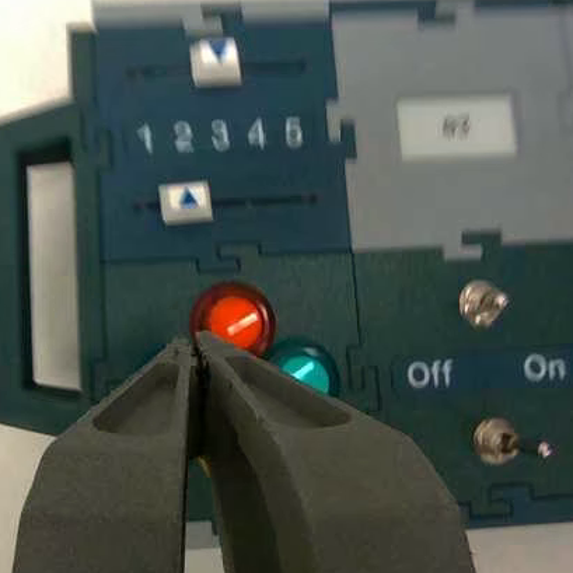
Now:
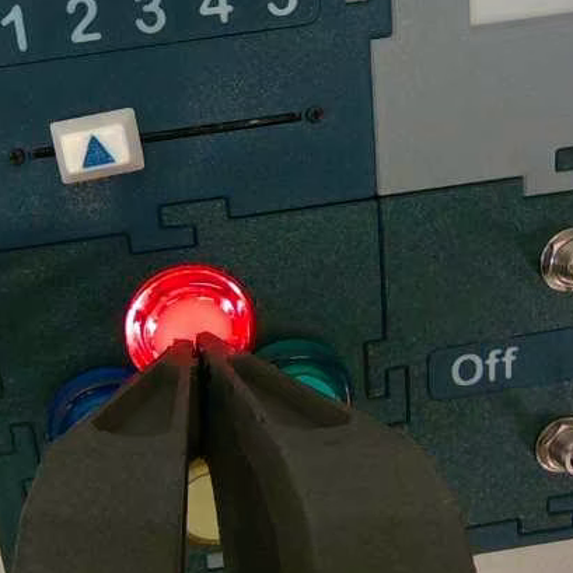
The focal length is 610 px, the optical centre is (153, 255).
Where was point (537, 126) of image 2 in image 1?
[448, 216]
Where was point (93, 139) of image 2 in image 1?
[187, 191]
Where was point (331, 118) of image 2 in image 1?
[322, 201]
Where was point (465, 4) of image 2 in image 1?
[398, 147]
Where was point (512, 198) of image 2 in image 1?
[436, 259]
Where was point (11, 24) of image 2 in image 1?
[143, 133]
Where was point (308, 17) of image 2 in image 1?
[308, 145]
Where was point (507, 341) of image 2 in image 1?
[445, 355]
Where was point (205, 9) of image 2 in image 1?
[250, 134]
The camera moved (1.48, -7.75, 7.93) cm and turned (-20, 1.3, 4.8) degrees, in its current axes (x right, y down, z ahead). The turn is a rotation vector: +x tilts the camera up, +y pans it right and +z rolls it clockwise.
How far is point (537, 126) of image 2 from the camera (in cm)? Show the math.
Match in image 1: (448, 216)
Lens distortion: small
Without the rotation = (448, 216) rotated by (20, -1.3, -4.8) degrees = (444, -38)
Shift in y = -38 - 126 = -164 px
Pixels from centre = -38 - 255 = -293 px
Depth = (focal length * move down - pixels from centre * move ahead) / shift = (610 * (-7.75) - (-293) * 7.93) / (-164) = (-4727.5 - (-2323.49)) / (-164) = -2404.01 / (-164) = 14.7 cm
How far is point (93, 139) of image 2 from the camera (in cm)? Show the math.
Match in image 1: (187, 191)
Lens distortion: small
Without the rotation = (187, 191) rotated by (20, -1.3, -4.8) degrees = (160, -44)
Shift in y = -44 - 139 = -183 px
Pixels from centre = -44 - 255 = -299 px
Depth = (focal length * move down - pixels from centre * move ahead) / shift = (610 * (-7.75) - (-299) * 7.93) / (-183) = (-4727.5 - (-2371.07)) / (-183) = -2356.43 / (-183) = 12.9 cm
